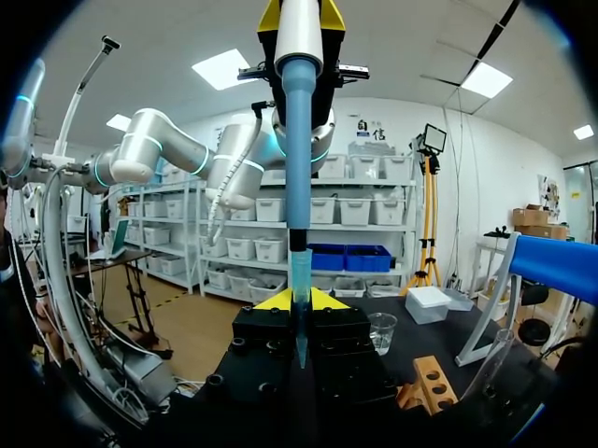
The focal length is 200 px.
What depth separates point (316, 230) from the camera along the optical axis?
2341mm

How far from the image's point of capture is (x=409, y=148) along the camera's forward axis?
6.936 feet

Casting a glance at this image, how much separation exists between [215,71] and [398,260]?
294.0cm

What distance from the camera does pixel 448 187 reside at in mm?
2010

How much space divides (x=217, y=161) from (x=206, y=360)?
56.01 inches

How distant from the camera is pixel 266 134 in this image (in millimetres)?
338

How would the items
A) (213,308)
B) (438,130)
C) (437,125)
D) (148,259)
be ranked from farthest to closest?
(148,259) > (437,125) > (213,308) > (438,130)

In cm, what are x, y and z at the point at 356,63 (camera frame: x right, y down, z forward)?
(56.7, -164.5, 156.7)

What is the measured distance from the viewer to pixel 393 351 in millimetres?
326

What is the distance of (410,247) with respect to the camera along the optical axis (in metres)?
2.007

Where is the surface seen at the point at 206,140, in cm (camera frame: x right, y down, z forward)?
(-153.3, -122.8, 266.9)

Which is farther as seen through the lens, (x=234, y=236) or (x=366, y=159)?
(x=234, y=236)

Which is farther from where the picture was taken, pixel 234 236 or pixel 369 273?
pixel 234 236

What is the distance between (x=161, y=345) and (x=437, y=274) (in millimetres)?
2670

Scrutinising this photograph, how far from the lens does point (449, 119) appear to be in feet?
6.460

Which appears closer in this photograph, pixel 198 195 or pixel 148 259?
pixel 198 195

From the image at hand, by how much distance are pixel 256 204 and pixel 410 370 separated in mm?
1899

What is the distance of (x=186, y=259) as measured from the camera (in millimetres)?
2095

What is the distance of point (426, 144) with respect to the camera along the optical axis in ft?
4.395

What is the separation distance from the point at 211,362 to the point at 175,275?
1.788 m

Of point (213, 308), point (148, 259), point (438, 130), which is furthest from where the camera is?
point (148, 259)

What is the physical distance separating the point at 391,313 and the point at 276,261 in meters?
1.546

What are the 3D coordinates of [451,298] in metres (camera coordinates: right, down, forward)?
(0.490, 0.265, 0.473)
